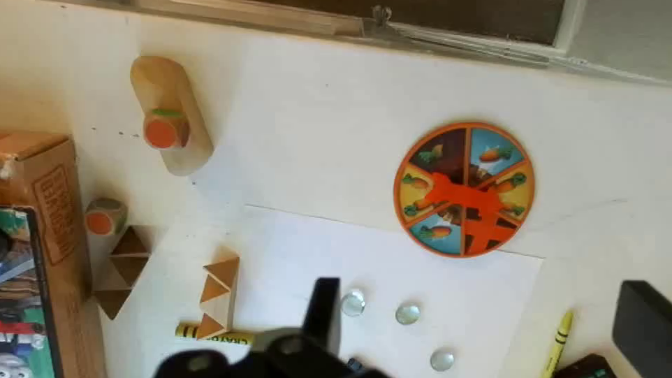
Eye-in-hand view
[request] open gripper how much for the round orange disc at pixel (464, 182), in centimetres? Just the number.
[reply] 9.5
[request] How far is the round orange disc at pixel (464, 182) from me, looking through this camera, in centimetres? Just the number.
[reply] 34.3
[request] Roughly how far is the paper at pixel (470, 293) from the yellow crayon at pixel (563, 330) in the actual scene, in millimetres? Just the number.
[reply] 79
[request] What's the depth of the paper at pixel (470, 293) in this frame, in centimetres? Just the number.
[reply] 38.2
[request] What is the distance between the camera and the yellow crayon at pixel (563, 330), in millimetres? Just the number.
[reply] 392
